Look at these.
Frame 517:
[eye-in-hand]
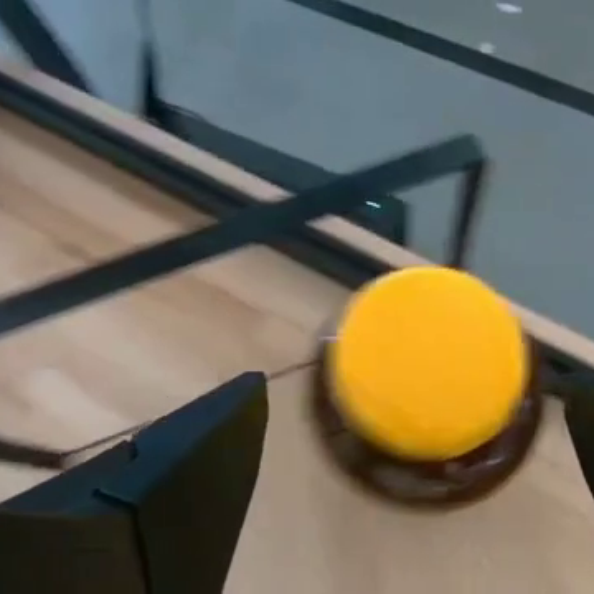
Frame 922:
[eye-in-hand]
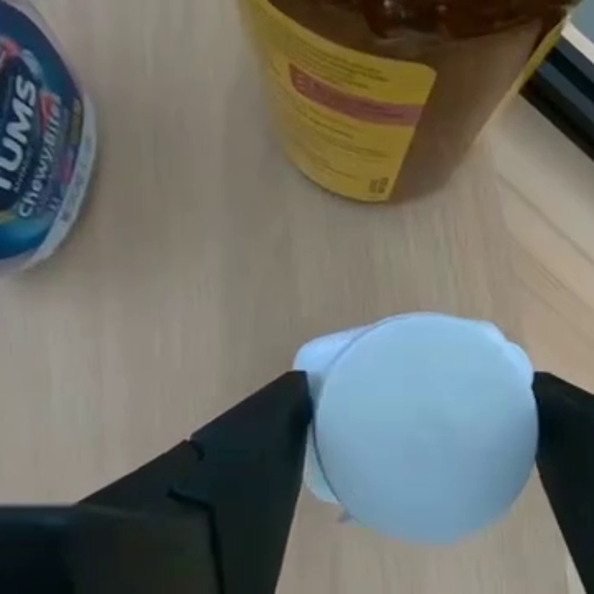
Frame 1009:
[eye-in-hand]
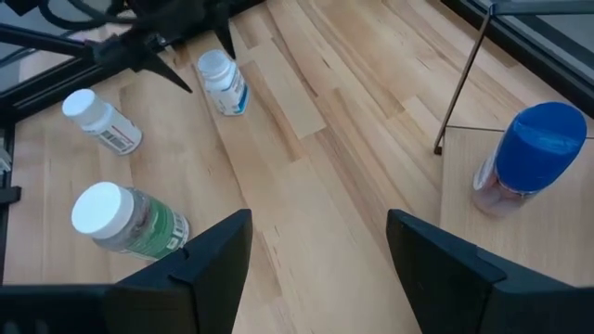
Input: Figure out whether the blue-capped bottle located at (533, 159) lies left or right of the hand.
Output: right
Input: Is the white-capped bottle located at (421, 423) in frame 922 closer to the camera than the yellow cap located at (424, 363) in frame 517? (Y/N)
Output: Y
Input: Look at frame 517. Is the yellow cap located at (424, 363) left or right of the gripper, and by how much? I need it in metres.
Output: right: 0.003
